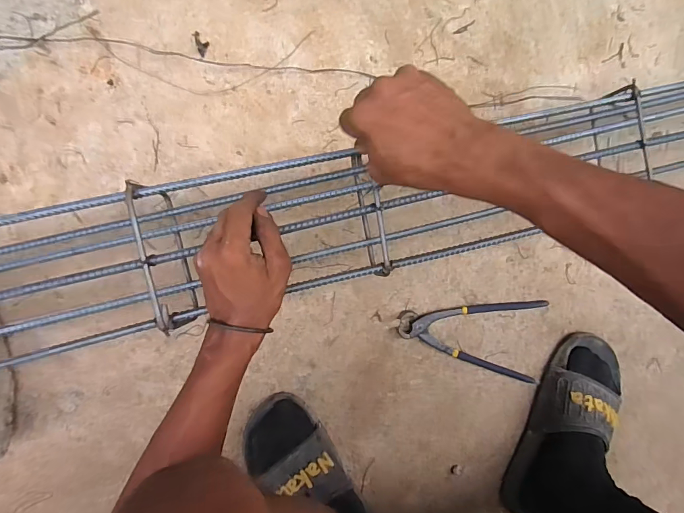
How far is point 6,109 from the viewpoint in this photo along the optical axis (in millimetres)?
497

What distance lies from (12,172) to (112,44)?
194 mm

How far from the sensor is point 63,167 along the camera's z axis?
50.3cm

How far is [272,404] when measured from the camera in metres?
0.51

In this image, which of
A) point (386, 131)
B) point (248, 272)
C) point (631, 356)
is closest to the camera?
point (386, 131)

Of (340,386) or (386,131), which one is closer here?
(386,131)

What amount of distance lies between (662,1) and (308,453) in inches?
30.90

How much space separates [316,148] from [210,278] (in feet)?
0.84

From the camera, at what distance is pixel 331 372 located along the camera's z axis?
20.88 inches

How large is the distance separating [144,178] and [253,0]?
26.1 centimetres

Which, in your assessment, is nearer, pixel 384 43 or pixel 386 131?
pixel 386 131

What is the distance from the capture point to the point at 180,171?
51.4cm

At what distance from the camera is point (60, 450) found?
50.8 cm

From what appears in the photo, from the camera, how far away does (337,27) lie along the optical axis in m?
0.53

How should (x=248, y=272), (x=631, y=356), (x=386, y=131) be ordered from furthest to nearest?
(x=631, y=356) → (x=248, y=272) → (x=386, y=131)

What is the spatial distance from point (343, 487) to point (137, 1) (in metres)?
0.64

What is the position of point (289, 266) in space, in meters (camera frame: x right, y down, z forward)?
(-0.047, 0.010, 0.368)

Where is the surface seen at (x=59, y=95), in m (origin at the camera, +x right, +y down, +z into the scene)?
(-0.339, -0.192, 0.507)

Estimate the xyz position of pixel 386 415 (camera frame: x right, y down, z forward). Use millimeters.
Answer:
(62, 219, 544)

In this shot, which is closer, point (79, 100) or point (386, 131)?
point (386, 131)

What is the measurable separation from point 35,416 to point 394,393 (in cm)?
45.3

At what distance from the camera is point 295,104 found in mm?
526

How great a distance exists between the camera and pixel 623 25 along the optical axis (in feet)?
1.87
